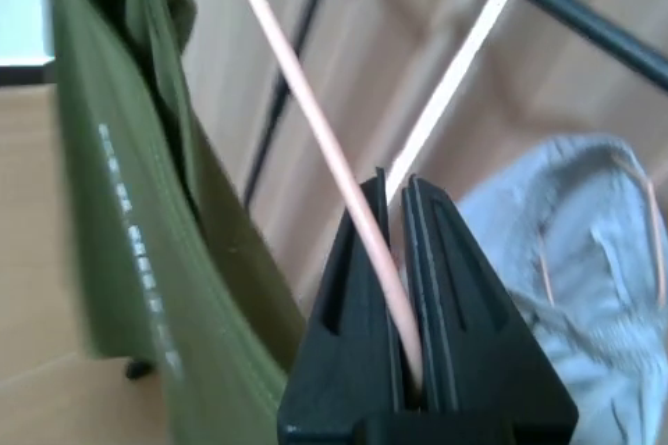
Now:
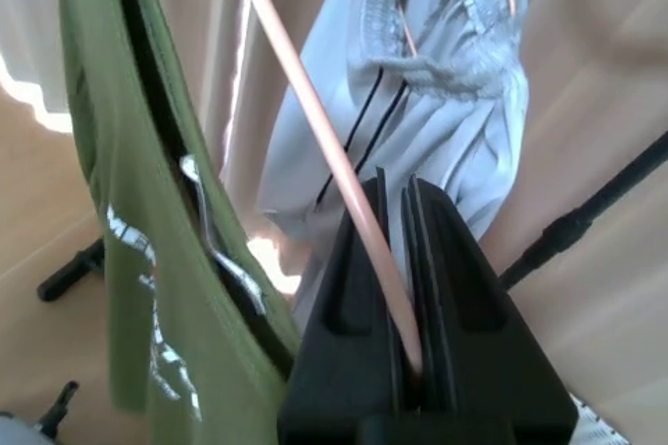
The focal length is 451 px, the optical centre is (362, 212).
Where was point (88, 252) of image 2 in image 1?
hidden
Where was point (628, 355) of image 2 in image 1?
out of view
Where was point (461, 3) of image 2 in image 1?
[605, 259]
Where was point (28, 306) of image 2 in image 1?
[113, 377]
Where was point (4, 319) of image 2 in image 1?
[91, 383]
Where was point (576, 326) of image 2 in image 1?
out of view
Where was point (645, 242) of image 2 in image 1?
out of view
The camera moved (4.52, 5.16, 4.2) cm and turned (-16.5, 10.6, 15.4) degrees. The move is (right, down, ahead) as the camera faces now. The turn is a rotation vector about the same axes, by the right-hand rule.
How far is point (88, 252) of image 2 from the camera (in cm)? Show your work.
In image 1: hidden, so can't triangulate
Estimated depth ≈ 104.3 cm
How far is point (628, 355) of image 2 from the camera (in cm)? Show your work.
In image 1: out of view, so can't triangulate
Estimated depth ≈ 94.8 cm
